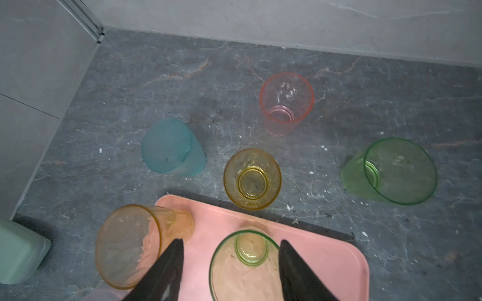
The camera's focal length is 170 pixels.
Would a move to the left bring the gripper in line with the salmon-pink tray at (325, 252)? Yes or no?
No
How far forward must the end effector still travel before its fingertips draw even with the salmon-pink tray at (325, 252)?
That'd be 4.6 in.
